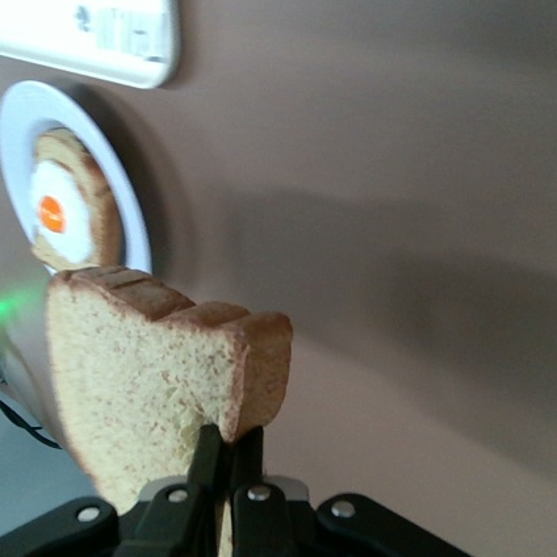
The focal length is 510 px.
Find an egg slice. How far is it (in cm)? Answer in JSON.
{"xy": [62, 214], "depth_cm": 42.9}
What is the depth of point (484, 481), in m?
0.308
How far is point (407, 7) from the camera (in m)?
0.226
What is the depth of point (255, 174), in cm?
32.9
